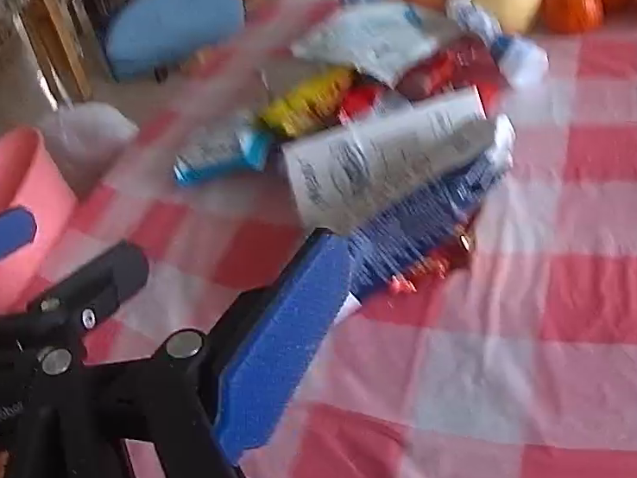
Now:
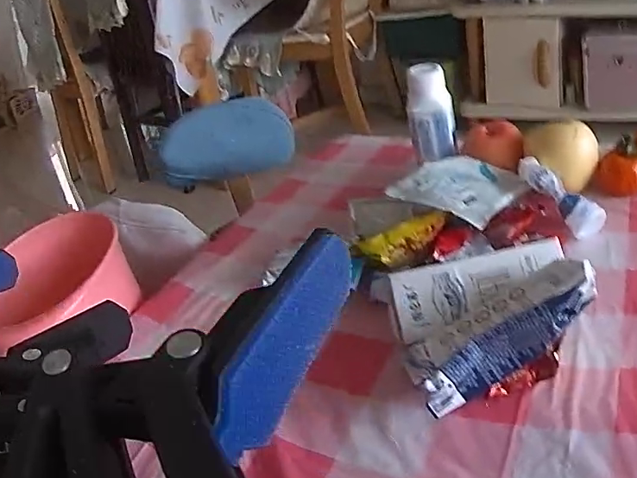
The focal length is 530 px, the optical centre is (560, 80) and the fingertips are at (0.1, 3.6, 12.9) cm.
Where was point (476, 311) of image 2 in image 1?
[377, 187]
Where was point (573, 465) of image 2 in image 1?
[488, 384]
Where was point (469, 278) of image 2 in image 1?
[371, 146]
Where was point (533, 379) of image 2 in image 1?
[446, 269]
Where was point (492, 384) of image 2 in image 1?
[391, 278]
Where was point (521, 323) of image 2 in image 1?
[413, 205]
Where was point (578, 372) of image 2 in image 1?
[502, 257]
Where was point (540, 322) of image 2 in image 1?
[436, 203]
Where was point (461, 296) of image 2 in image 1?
[362, 169]
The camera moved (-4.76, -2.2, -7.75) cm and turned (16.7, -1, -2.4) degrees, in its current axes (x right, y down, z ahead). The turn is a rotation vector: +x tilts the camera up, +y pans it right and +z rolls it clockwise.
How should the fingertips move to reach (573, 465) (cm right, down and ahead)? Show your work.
In image 1: (488, 384)
Lens distortion: too large to triangulate
Estimated depth ≈ 25.5 cm
Right of the camera ≈ 0.8 cm
Down from the camera ≈ 22.9 cm
From the fingertips = (right, down, depth) - fingertips = (0.8, 22.9, 25.5) - (0.1, 3.6, 12.9) = (0.7, 19.3, 12.6) cm
Between the fingers? no
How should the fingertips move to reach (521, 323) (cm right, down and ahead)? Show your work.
In image 1: (413, 205)
Lens distortion: noticeable, but triangulation still works here
With the camera's turn undone = (413, 205) rotated by (-16.7, 1, 2.4) degrees = (397, 377)
Shift in x = 397 - 521 = -124 px
Pixels from centre = 397 - 560 = -163 px
Depth = (focal length * move right - pixels from centre * move ahead) / shift = (530 * (-4.76) - (-163) * (-7.75)) / (-124) = (-2522.8 - 1263.25) / (-124) = -3786.05 / (-124) = 30.5 cm
Right of the camera ≈ -2.4 cm
Down from the camera ≈ 15.1 cm
From the fingertips = (right, down, depth) - fingertips = (-2.4, 15.1, 30.5) - (0.1, 3.6, 12.9) = (-2.5, 11.5, 17.6) cm
Between the fingers? no
